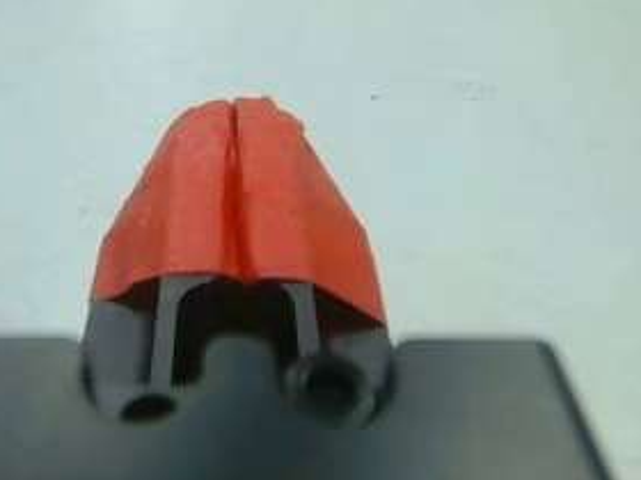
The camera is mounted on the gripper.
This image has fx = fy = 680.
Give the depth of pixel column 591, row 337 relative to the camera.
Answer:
18.6 centimeters
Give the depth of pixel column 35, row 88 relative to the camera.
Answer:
27.9 centimeters
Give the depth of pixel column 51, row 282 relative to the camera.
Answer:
19.0 centimeters
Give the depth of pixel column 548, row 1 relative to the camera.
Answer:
36.8 centimeters
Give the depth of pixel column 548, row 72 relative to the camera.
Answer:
30.5 centimeters
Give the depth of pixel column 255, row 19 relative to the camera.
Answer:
34.0 centimeters
